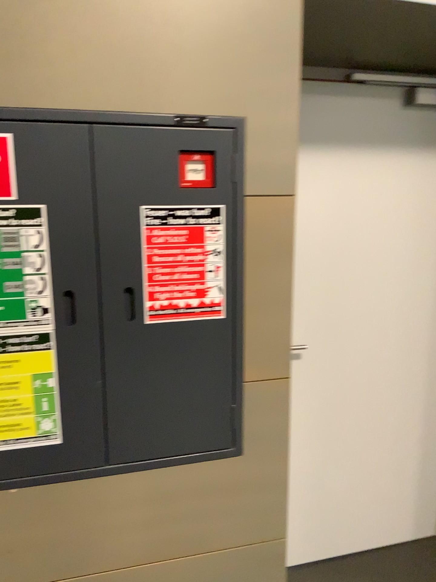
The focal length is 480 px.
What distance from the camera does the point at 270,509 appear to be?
1.43m

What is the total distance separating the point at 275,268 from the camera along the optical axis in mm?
1263

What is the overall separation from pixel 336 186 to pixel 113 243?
1007mm

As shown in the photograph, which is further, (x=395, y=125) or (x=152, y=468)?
(x=395, y=125)

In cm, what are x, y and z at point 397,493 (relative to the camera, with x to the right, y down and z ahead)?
(81, 94, 217)

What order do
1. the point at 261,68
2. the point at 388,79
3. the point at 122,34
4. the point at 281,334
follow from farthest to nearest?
the point at 388,79 > the point at 281,334 > the point at 261,68 > the point at 122,34

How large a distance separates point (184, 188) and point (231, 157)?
0.14 metres

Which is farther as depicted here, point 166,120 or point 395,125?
point 395,125

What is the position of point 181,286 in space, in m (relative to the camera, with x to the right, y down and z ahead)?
(-0.09, 0.00, 1.23)

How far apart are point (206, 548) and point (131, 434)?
1.40 ft

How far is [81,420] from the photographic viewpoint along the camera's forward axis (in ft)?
4.06

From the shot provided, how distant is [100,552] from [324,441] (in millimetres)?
1060

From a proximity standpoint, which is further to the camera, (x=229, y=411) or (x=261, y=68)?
(x=229, y=411)

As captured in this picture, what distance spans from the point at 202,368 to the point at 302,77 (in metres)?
1.10

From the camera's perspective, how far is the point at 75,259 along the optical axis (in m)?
1.16

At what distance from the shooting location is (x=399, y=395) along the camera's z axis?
82.6 inches

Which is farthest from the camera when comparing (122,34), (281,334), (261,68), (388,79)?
(388,79)

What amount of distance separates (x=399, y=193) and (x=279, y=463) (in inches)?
45.4

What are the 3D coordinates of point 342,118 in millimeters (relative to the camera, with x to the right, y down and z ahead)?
(466, -616, 1790)

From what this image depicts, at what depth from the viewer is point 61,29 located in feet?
3.47

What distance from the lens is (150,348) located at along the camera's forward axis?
124cm

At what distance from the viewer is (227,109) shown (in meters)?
1.17

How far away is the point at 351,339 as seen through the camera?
6.48 ft
